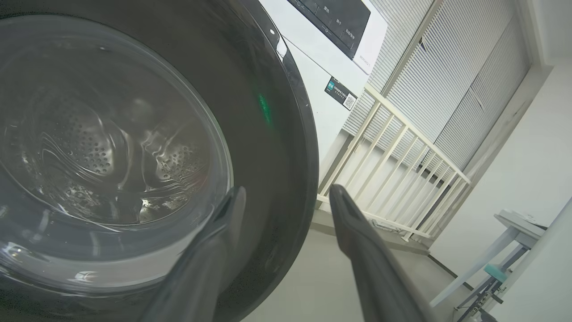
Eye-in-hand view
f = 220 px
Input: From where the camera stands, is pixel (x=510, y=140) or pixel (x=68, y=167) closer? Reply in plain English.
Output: Between pixel (x=68, y=167) and pixel (x=510, y=140), the nearer to the camera turns out to be pixel (x=68, y=167).
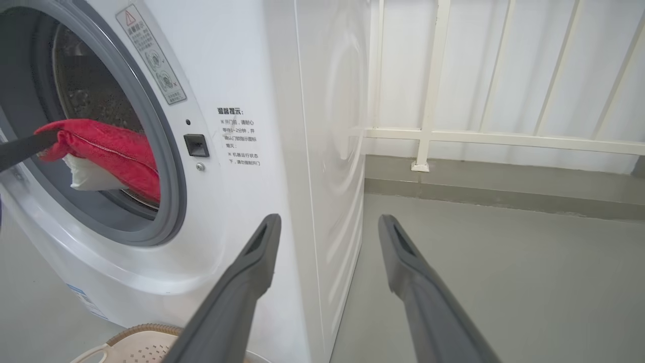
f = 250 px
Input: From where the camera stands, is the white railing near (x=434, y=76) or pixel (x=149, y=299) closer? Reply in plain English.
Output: Between pixel (x=149, y=299) and the white railing near (x=434, y=76), the nearer to the camera turns out to be pixel (x=149, y=299).
